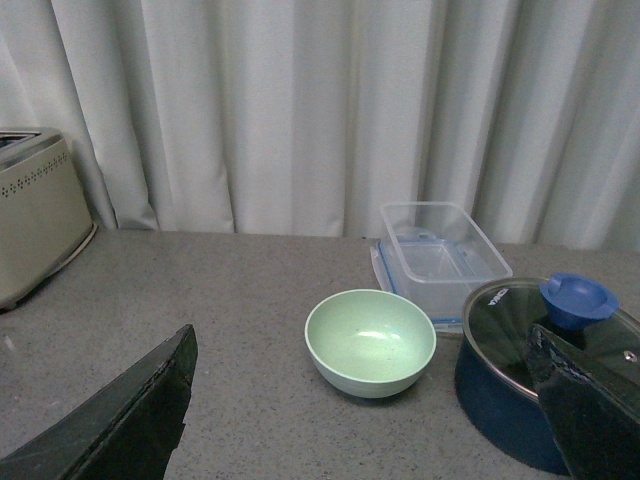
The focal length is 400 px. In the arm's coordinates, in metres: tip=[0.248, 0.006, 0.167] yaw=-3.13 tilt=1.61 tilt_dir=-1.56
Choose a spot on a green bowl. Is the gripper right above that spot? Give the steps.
Green bowl: pixel (370, 339)
Where the gripper would land: below the image
Error right in the image ≈ 0.045 m
Error up in the image ≈ 0.287 m
Image right, in the arm's axes = (cos(yaw), sin(yaw)) = (cos(-3.13), sin(-3.13)) = (-1.000, -0.012)
Image up, in the arm's axes = (-sin(yaw), cos(yaw)) = (0.012, -1.000)
Move = error right × image right + error up × image up = 0.045 × (-1.000, -0.012) + 0.287 × (0.012, -1.000) = (-0.042, -0.288) m
Target = tip + move = (0.248, 0.006) + (-0.042, -0.288) = (0.206, -0.282) m
Length of the move = √((-0.042)² + (-0.288)²) = 0.291 m
Lined up (within 0.02 m)? 0.291 ≥ 0.02, so no
